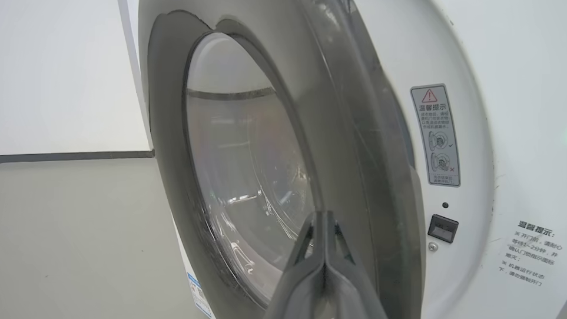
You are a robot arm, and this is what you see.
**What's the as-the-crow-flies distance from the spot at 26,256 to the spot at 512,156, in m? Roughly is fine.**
It comes to 1.27 m.

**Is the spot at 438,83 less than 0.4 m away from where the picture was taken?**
yes

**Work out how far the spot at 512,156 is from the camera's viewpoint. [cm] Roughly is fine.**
Its depth is about 19 cm.

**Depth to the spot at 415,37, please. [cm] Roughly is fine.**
Its depth is about 23 cm.

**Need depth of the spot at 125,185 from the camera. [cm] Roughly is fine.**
I'd estimate 141 cm.

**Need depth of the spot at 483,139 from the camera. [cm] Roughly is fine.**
Depth: 21 cm.

